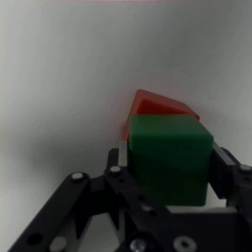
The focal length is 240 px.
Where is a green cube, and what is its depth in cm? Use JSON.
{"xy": [171, 129], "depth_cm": 15.2}
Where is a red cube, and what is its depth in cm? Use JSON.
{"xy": [157, 104], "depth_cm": 19.5}
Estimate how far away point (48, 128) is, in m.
0.25
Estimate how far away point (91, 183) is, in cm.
12.4
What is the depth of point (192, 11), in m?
0.21
